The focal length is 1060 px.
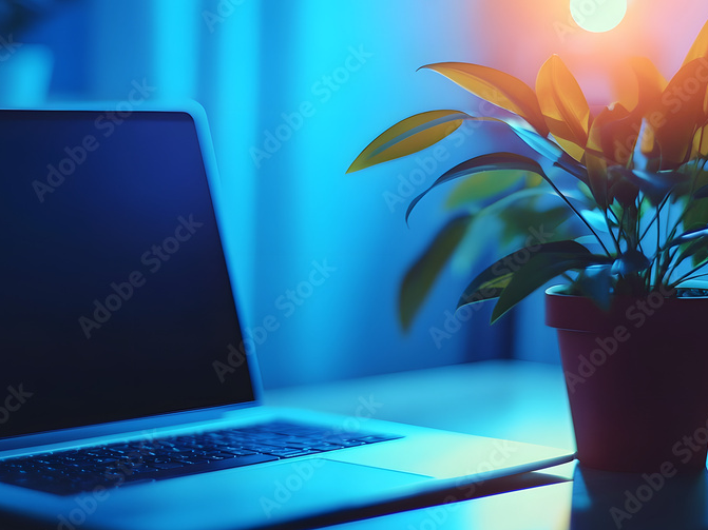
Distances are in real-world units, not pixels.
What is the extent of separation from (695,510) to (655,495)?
0.15ft

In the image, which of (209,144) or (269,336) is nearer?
(209,144)

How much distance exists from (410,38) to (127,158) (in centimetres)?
57

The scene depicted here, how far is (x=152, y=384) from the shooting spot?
959 mm

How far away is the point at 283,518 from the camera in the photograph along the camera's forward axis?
64cm

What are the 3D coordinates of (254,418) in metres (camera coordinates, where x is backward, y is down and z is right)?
(-0.99, 0.14, -0.09)

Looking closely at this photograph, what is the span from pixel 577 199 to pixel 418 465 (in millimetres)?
283

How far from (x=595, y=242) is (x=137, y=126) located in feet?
2.17

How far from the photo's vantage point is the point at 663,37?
1.44m

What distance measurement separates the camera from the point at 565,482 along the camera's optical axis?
0.81 metres

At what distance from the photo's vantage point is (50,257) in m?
0.93

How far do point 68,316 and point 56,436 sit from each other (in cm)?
11

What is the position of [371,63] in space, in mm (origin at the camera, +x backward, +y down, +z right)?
(-1404, -268, 24)

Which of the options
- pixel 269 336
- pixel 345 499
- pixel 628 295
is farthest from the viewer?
pixel 269 336

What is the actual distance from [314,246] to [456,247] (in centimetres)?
54

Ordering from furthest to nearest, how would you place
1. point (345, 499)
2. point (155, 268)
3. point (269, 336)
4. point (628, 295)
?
point (269, 336) → point (155, 268) → point (628, 295) → point (345, 499)

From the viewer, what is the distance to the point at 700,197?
810mm

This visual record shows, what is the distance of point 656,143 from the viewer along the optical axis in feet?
2.70

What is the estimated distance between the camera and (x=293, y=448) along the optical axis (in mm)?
836

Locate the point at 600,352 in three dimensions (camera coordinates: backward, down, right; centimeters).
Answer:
(-83, 7, 19)

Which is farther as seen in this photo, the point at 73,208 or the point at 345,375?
the point at 345,375

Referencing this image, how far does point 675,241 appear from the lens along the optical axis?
0.82 metres
